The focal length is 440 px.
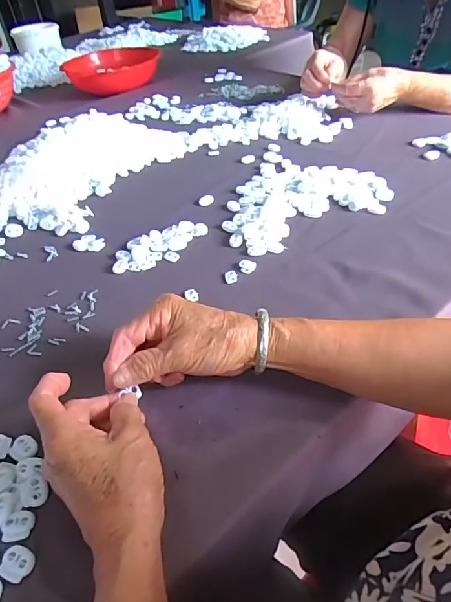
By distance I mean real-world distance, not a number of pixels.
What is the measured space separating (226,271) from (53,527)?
0.983 ft

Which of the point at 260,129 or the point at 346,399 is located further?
the point at 260,129

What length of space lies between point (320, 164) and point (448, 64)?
42.8 cm

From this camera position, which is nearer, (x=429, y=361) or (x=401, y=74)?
(x=429, y=361)

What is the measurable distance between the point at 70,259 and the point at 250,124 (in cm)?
43.4

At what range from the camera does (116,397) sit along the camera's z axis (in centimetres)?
34.4

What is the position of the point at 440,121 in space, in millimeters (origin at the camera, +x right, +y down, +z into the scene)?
(393, -327, 801)

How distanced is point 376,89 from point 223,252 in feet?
1.489

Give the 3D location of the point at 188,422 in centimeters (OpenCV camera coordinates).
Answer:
(-3.0, 9.9, 35.9)

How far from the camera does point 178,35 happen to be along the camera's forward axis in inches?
58.61

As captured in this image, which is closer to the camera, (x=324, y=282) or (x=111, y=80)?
(x=324, y=282)

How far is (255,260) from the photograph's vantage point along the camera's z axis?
513 mm

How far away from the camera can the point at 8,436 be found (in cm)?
35.9

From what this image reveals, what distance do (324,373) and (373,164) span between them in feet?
1.463

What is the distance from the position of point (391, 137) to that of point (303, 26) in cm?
111.9

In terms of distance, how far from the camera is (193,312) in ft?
1.150

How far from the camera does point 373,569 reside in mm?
312

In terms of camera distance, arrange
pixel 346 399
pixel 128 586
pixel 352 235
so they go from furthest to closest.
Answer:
pixel 352 235 > pixel 346 399 > pixel 128 586

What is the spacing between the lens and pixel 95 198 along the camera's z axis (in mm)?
664

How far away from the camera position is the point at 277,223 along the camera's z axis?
1.828ft

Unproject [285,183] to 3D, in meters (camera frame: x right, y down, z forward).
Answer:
(0.087, -0.169, 0.632)

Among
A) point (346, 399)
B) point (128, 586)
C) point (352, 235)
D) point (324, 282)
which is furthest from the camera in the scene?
point (352, 235)

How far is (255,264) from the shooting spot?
506mm
